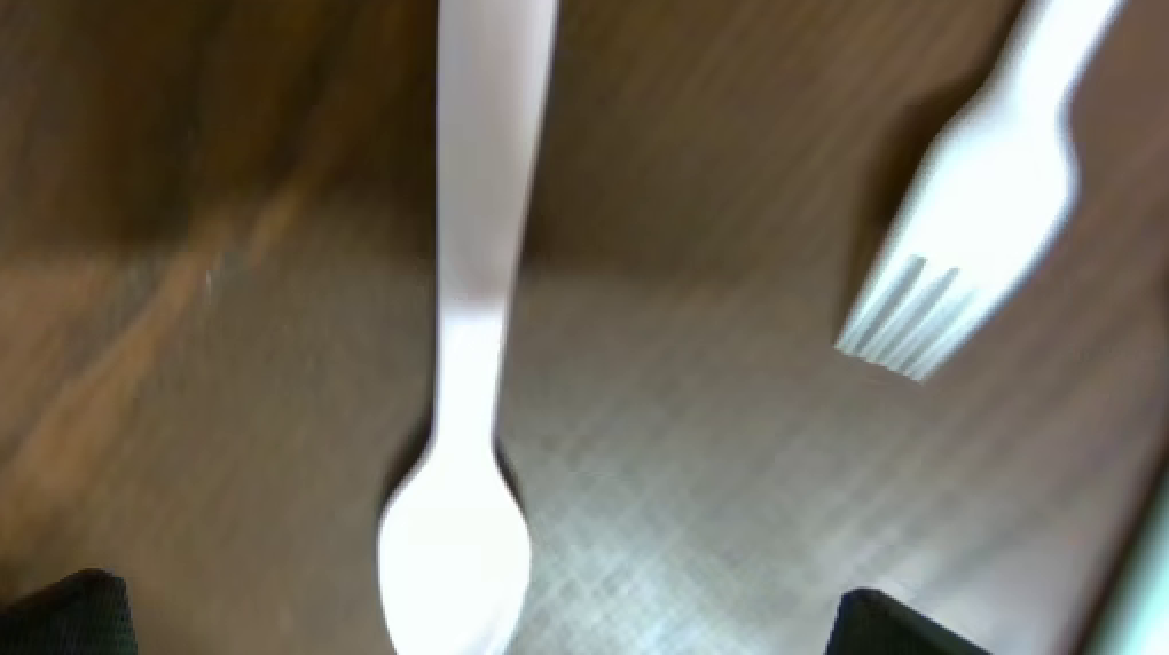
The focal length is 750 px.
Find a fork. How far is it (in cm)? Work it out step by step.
Position in the image: (993, 188)
Edge pixels: (945, 129), (1073, 197)
Apparent size = sqrt((1073 - 945)**2 + (197 - 129)**2) = 145 px
Physical size ~ 2.8 cm
Depth = focal length * physical size / apparent size = 750 * 2.8 / 145 = 14.5 cm
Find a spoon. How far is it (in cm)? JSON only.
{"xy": [452, 527], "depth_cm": 16.9}
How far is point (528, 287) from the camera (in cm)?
15.6
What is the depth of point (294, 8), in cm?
14.8
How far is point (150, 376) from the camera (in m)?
0.167
